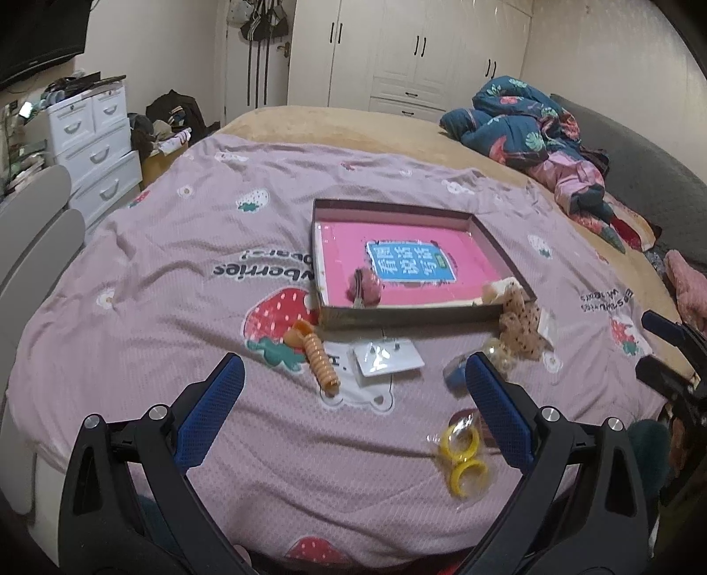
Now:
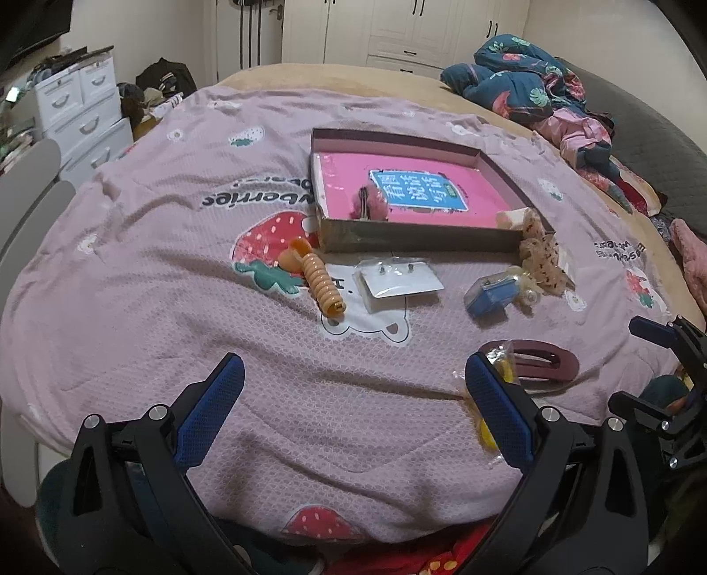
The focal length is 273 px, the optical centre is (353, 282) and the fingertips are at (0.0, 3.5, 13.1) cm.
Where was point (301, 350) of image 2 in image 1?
[303, 418]
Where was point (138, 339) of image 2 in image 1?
[162, 400]
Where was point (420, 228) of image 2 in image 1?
[408, 310]
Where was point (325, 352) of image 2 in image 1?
[322, 419]
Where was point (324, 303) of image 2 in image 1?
[322, 380]
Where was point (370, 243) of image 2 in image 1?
[363, 323]
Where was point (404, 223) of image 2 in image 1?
[394, 308]
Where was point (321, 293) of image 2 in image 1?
[320, 371]
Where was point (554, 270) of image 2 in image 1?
[531, 339]
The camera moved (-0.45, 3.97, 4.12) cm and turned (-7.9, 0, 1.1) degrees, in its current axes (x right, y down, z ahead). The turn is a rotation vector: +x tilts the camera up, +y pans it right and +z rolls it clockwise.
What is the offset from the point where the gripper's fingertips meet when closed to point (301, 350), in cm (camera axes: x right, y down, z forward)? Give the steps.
Match in image 1: (303, 418)
Lens distortion: too large to triangulate
Depth ≈ 18.1 cm
Right of the camera ≈ -3.6 cm
Down from the camera ≈ 4.7 cm
Offset = (right, down, depth) - fingertips = (-3.6, 4.7, 18.1) - (0.0, 3.5, 13.1) = (-3.6, 1.2, 5.0) cm
Between the fingers? no
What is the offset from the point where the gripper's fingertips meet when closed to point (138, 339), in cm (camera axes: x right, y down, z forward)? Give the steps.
Match in image 1: (162, 400)
Lens distortion: too large to triangulate
Depth ≈ 16.3 cm
Right of the camera ≈ -17.1 cm
Down from the camera ≈ 4.5 cm
Offset = (right, down, depth) - fingertips = (-17.1, 4.5, 16.3) - (0.0, 3.5, 13.1) = (-17.1, 1.0, 3.2) cm
Between the fingers? no
